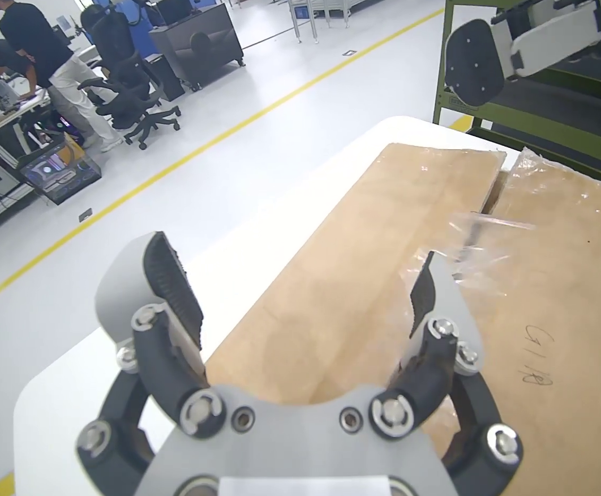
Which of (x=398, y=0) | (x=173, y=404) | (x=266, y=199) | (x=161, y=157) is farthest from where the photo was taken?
(x=398, y=0)

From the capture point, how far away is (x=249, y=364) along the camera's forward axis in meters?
0.190

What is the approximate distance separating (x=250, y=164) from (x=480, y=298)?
177.5 cm

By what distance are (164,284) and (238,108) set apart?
2.723m

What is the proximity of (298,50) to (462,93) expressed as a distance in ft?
12.072

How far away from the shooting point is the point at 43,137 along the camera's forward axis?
2101 mm

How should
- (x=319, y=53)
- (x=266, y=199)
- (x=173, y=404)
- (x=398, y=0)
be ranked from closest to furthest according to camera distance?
(x=173, y=404), (x=266, y=199), (x=319, y=53), (x=398, y=0)

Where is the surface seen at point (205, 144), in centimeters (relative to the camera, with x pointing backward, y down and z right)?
(-211.6, -88.5, -80.8)

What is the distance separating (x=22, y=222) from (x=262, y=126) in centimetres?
243.8

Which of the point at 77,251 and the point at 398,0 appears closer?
the point at 77,251

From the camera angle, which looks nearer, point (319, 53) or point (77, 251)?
point (77, 251)

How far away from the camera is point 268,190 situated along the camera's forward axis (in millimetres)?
1555

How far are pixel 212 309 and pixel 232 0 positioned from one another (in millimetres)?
7413

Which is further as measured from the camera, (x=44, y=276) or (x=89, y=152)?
(x=89, y=152)

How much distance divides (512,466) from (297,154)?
178.1cm

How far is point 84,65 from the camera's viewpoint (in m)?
1.900

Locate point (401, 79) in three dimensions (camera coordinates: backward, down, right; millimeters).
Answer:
(-2004, -1383, 829)

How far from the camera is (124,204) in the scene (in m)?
1.885

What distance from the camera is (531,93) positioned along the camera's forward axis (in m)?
0.805

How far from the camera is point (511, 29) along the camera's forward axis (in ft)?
0.521

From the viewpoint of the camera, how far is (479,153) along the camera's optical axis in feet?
0.799

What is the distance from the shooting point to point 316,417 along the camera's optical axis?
0.060m

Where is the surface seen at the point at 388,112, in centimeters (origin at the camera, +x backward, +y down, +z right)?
(-175.0, -95.7, 62.3)
